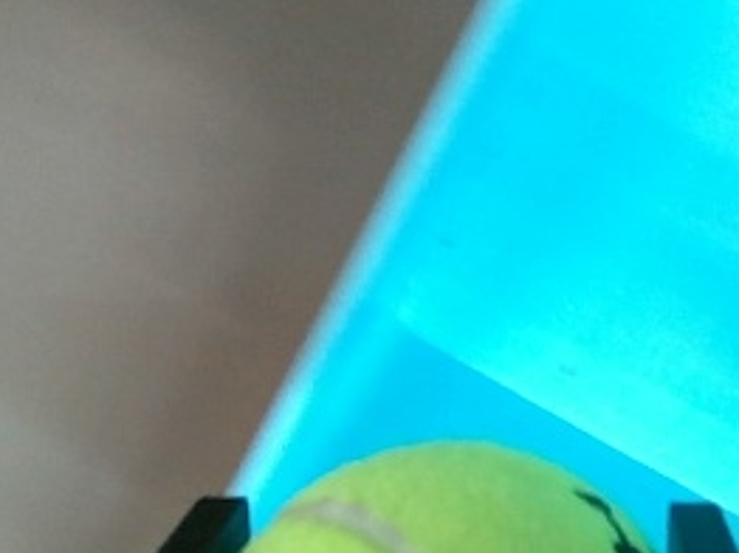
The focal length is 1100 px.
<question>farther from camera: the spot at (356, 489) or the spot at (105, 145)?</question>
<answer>the spot at (105, 145)</answer>
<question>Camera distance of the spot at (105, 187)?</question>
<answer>around 0.371 m</answer>
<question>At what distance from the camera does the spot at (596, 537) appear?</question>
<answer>around 0.139 m</answer>
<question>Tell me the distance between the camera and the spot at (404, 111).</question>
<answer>around 0.311 m</answer>
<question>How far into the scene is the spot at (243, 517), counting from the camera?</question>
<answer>around 0.164 m</answer>
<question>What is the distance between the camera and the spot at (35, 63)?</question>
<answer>around 0.349 m</answer>
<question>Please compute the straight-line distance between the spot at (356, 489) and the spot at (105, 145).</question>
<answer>around 0.239 m</answer>
